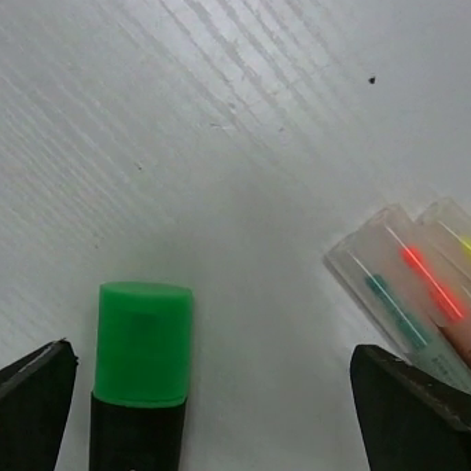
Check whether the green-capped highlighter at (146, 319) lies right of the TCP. No
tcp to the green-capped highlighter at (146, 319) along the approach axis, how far 0.3 inches
